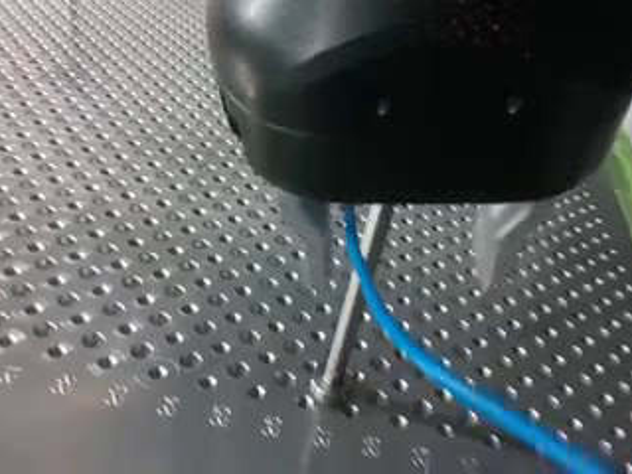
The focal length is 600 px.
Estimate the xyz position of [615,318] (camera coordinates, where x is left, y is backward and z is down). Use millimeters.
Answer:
(-169, -327, 46)

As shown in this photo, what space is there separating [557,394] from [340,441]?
11.1cm

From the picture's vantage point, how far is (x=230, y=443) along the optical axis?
0.223 metres

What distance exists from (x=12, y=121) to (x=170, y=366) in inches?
9.05

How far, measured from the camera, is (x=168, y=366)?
0.249m

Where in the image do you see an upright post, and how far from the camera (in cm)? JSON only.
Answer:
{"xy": [350, 305], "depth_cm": 22.2}

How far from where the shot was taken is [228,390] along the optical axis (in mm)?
243

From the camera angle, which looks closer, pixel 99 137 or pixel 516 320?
pixel 516 320

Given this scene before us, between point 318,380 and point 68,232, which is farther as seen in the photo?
point 68,232

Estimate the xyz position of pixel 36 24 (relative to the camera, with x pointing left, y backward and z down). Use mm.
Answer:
(237, -539, -181)

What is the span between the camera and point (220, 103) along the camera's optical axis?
0.472 m

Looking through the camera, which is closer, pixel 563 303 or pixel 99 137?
pixel 563 303

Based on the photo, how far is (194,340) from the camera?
262mm

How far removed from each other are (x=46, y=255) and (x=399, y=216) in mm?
200

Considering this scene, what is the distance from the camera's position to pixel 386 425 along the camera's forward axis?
0.241m

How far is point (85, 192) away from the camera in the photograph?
34.2cm

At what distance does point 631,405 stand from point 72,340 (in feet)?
0.825

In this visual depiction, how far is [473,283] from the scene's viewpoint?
332 mm
